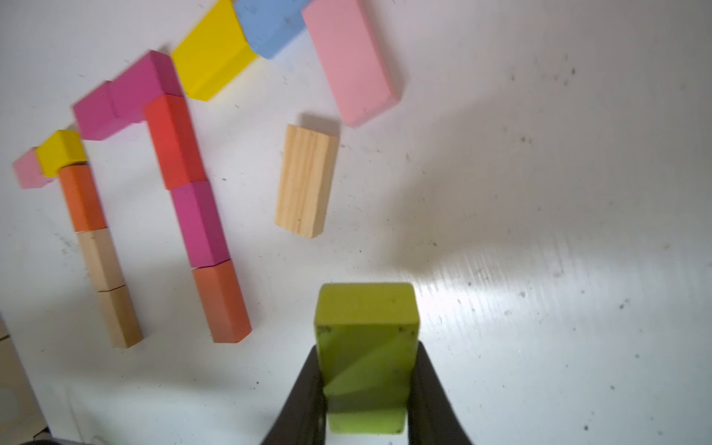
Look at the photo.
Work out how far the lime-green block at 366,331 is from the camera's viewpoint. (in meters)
0.071 m
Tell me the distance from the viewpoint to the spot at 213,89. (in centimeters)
17.1 cm
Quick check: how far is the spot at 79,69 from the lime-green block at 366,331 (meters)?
0.335 m
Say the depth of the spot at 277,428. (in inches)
2.4 in
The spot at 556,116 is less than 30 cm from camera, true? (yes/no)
yes
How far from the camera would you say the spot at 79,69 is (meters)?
0.224 m
